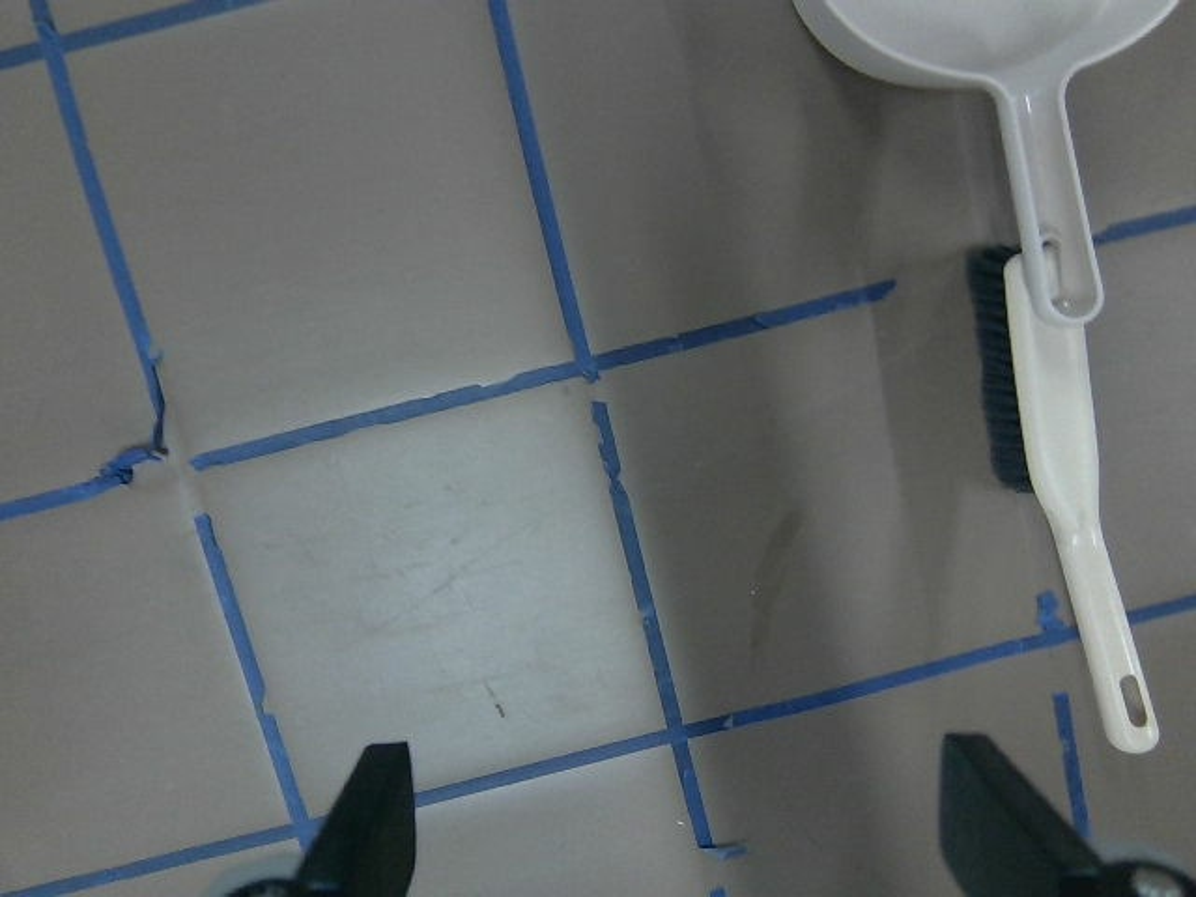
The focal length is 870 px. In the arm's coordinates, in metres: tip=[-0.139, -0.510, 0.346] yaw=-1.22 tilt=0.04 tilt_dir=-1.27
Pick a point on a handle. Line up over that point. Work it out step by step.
Handle: at (1039, 157)
Spot straight below the gripper: (603, 480)
Offset right in the picture: about 0.222 m
Offset up in the picture: about 0.169 m
Picture right, in the arm's axes = (cos(yaw), sin(yaw)) = (cos(-1.22), sin(-1.22)) = (0.344, -0.939)
Picture up, in the arm's axes = (-sin(yaw), cos(yaw)) = (0.939, 0.344)
Move = offset right * picture right + offset up * picture up = 0.222 * (0.344, -0.939) + 0.169 * (0.939, 0.344) = (0.235, -0.150) m
New position = tip + move = (-0.139, -0.510) + (0.235, -0.150) = (0.096, -0.660) m
Length of the move = sqrt(0.235^2 + (-0.150)^2) = 0.279 m
Lined up before moving (within 0.02 m)? 0.279 >= 0.02, so no
